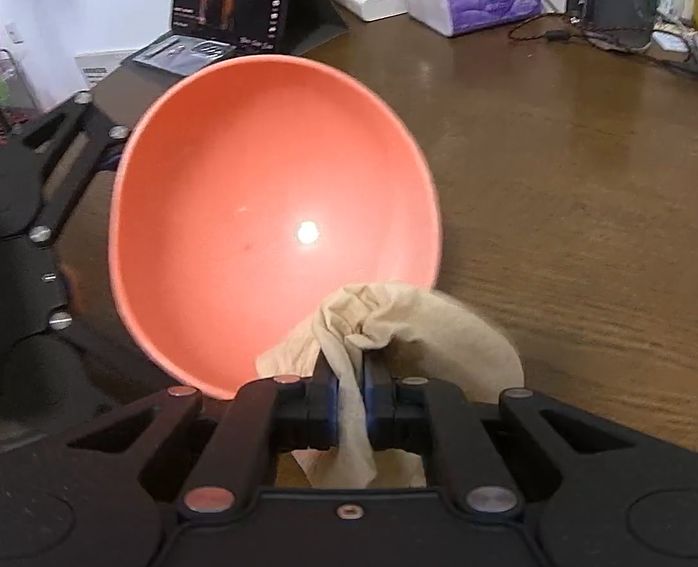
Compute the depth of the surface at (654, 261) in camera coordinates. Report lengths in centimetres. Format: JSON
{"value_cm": 25.9}
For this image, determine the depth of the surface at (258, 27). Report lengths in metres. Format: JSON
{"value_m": 0.493}
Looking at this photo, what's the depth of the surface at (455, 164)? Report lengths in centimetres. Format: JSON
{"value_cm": 34.3}
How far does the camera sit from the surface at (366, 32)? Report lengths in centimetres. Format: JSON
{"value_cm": 51.8}
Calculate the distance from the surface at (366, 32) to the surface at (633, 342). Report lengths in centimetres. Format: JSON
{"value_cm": 46.2}
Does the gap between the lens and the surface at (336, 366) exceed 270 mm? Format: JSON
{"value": false}
